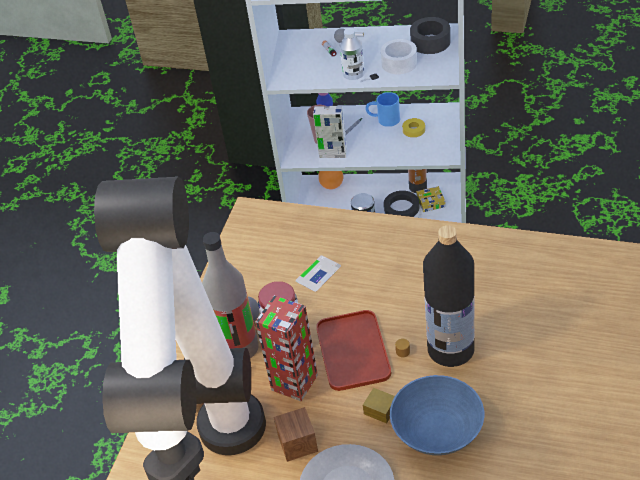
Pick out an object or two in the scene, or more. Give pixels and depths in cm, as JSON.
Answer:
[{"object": "bowl", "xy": [437, 414], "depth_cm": 188.5}, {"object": "bottle", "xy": [228, 297], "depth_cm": 189.0}]

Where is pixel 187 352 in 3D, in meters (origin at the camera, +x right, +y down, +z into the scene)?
(-0.207, 0.175, 1.656)

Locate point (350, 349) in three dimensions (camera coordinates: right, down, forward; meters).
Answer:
(0.058, 0.207, 2.010)

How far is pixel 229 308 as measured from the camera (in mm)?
1910

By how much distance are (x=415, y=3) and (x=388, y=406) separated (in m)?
2.725

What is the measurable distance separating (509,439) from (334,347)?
14.85 inches

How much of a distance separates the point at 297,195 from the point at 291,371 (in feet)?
5.494

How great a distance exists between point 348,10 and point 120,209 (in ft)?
10.239

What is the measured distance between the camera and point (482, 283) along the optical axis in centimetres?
209.4

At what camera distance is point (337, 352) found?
200.8cm

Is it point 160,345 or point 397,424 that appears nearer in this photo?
point 160,345

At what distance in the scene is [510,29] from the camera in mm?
4064

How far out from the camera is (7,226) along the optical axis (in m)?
3.611

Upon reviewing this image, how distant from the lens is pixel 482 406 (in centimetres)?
183.0

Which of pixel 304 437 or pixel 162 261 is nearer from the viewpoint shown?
pixel 162 261

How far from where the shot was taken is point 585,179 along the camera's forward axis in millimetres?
3472

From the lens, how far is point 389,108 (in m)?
3.233

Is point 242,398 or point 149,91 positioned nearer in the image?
point 242,398
